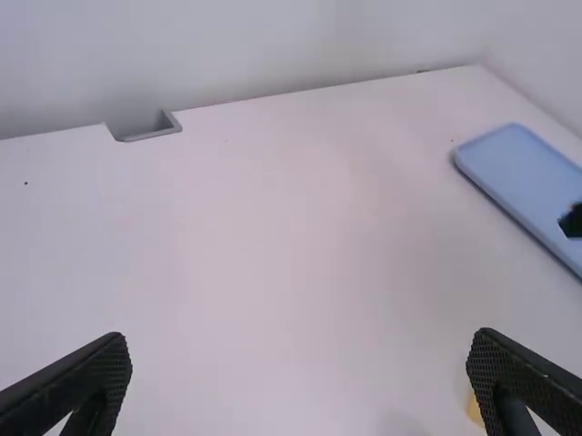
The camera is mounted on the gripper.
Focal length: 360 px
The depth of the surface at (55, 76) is 0.30 m.
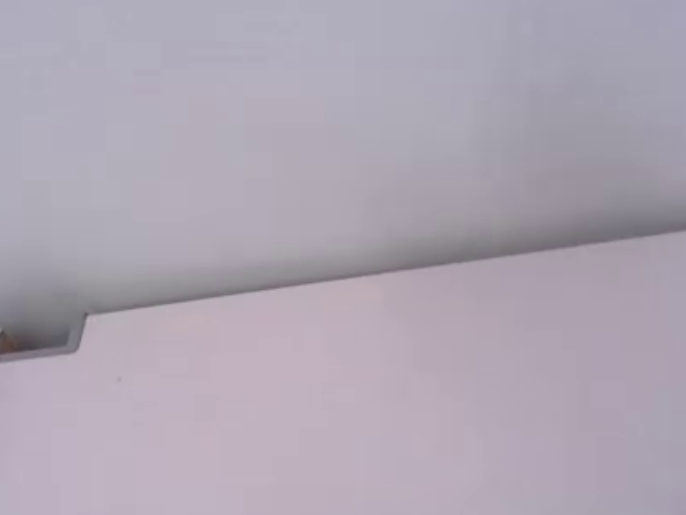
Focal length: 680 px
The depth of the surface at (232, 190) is 0.41 m.
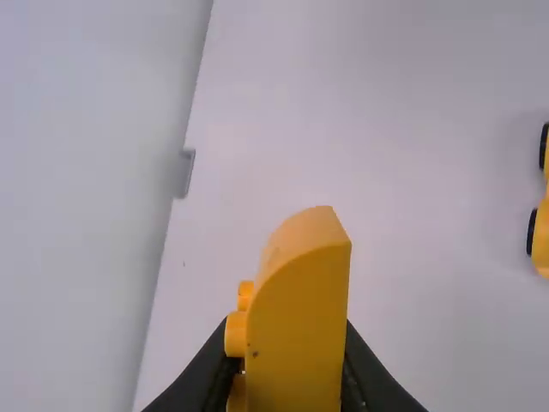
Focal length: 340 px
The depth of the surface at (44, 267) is 0.36 m.
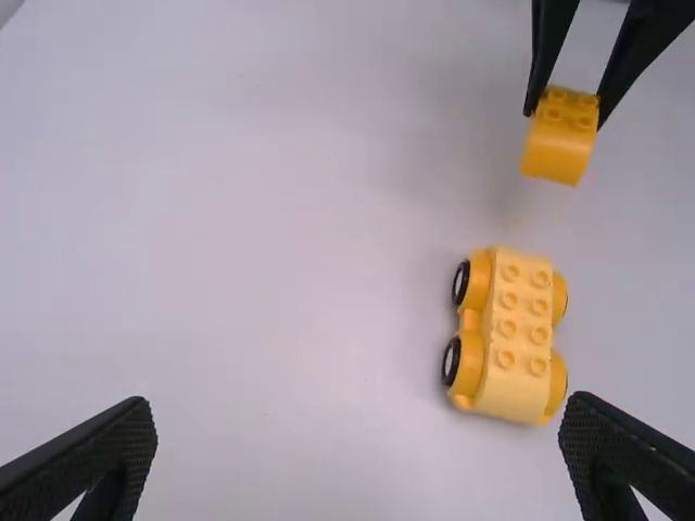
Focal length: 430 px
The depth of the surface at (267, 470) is 0.22 m.
